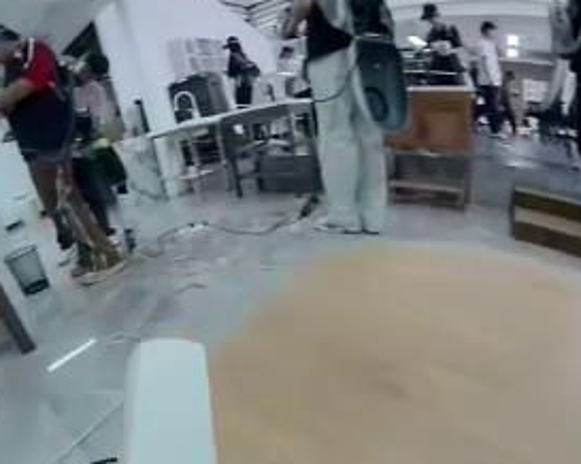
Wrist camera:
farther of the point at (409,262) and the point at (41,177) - The point at (41,177)
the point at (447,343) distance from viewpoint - 10.2 inches
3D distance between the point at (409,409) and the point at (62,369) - 43.8 inches
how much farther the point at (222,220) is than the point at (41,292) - 34.7 inches
